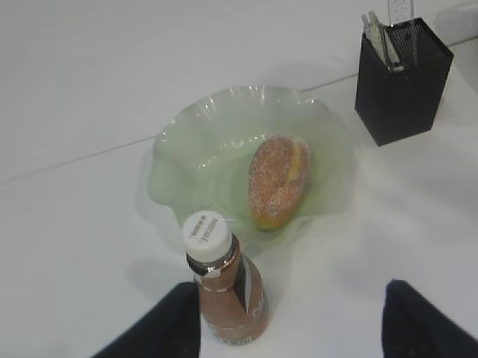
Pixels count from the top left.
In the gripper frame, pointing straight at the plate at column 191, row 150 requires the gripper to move down.
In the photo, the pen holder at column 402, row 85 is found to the right of the gripper.
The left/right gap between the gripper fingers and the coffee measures 46mm left.
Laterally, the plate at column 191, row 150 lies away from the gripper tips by 110mm left.
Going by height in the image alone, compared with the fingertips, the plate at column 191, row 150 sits higher.
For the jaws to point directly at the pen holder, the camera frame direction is up.
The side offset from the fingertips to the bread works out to 10mm left.
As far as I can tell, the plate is 499mm from the camera.
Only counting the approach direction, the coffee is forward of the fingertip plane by 164mm.
